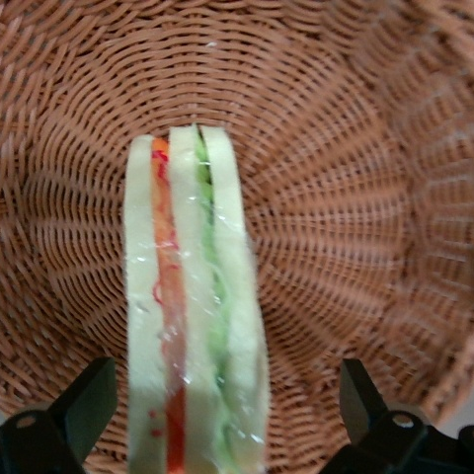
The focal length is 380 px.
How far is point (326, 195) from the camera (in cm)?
20.1
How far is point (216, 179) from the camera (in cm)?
16.4
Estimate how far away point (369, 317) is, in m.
0.214
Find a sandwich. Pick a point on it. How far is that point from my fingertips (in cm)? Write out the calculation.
Where the fingertips would meet: pixel (230, 364), depth ≈ 16.3 cm
Sandwich: pixel (193, 316), depth ≈ 13.7 cm
Ahead = object depth - fingertip depth = 13.7 - 16.3 = -2.6 cm
Right of the fingertips ≈ -1.2 cm
Down from the fingertips ≈ -2.6 cm
Distance = √(ahead² + right² + down²) = √((-2.6)² + (-1.2)² + (-2.6)²) = 3.9 cm
